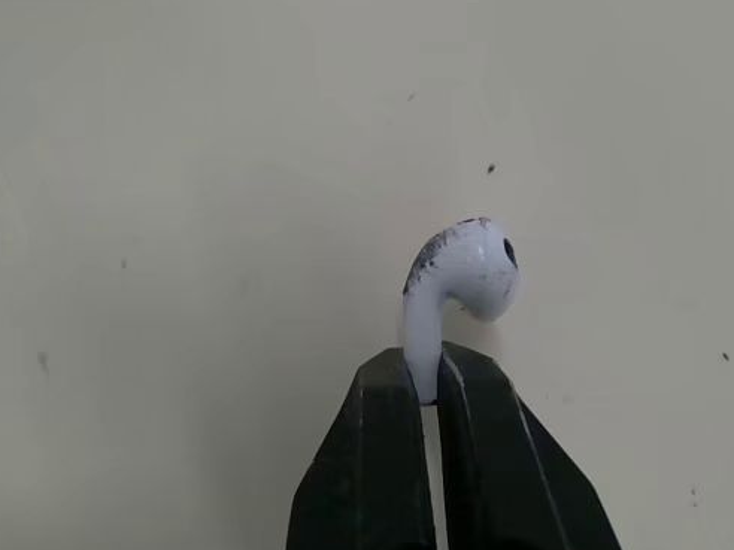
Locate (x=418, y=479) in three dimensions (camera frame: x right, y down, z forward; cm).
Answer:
(0.6, 2.3, 6.5)

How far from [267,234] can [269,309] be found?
0.014 meters

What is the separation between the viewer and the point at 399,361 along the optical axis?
89 mm

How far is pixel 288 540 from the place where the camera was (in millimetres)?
61

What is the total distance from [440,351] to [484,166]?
1.97 inches

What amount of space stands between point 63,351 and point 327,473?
6.1 centimetres

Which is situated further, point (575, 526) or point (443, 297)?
point (443, 297)

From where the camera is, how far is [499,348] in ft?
0.370

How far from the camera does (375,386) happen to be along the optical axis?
0.258 feet

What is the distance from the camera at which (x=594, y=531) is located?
6.0cm

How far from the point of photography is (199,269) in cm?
10.9

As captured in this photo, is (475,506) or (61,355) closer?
(475,506)

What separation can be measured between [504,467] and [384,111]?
0.080 meters

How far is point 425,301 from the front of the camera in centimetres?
8.8

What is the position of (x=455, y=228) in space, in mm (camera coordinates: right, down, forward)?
(13, -7, 89)

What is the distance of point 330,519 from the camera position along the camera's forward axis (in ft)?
0.201

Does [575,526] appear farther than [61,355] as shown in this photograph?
No
